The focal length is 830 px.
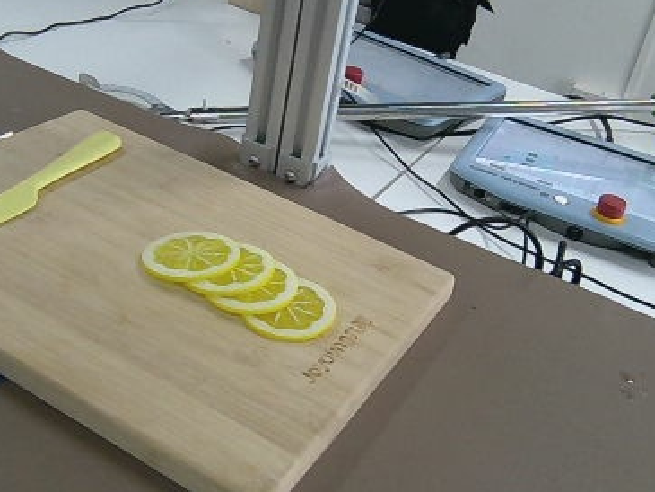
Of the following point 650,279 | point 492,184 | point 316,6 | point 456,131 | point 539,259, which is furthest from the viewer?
point 456,131

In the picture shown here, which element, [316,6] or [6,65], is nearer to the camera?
[316,6]

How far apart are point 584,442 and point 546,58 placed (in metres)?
2.156

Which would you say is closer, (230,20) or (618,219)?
(618,219)

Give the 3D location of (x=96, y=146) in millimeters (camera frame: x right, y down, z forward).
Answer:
(-167, -72, 598)

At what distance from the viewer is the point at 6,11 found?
3.757 feet

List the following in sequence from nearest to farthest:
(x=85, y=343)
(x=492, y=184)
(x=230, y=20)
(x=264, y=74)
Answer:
1. (x=85, y=343)
2. (x=264, y=74)
3. (x=492, y=184)
4. (x=230, y=20)

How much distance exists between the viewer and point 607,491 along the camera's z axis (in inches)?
17.12

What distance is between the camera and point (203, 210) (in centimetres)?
56.4

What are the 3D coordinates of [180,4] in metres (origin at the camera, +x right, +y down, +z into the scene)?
(-0.230, -0.378, 1.296)

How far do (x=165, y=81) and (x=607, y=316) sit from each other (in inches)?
25.95

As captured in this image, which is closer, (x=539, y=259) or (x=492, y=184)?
(x=539, y=259)

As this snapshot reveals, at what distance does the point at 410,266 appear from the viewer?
1.806 ft

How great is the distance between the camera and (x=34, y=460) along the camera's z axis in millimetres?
388

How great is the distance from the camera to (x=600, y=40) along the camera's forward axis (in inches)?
92.98

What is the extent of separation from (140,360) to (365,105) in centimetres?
58.9

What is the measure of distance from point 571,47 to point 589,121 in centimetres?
140.7

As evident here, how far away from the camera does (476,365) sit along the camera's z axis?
0.503 meters

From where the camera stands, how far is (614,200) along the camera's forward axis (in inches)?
33.43

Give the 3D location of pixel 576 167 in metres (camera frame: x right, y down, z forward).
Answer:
(0.290, -0.091, 0.960)

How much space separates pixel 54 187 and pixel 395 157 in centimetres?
49.1

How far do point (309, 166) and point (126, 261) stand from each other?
7.05 inches

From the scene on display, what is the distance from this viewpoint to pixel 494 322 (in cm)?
54.4
